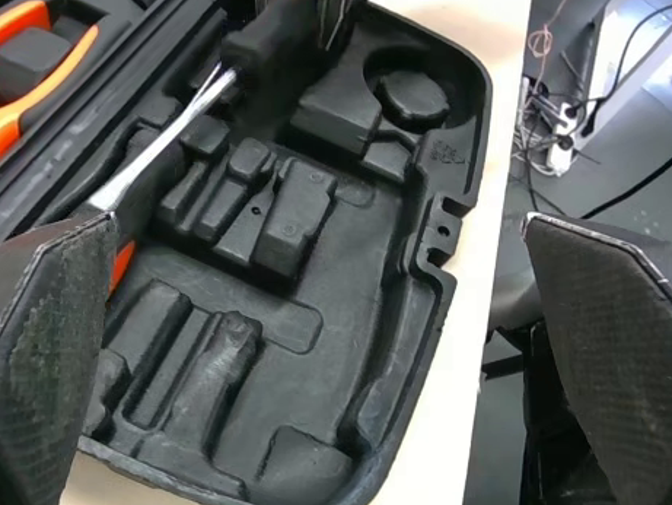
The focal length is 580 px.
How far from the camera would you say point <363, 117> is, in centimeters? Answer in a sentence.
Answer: I'd say 25.8 cm.
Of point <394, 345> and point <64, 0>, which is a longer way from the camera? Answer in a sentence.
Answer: Point <64, 0> sits farther back.
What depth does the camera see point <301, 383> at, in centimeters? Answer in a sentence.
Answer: That's 19.9 cm.
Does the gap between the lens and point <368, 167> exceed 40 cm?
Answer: no
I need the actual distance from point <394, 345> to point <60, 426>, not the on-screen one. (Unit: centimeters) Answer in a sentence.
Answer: They're about 14.1 cm apart.
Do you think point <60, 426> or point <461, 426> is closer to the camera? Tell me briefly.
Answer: Point <60, 426>, it seems.
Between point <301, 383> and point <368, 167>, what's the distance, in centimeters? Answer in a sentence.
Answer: My estimate is 10.6 cm.
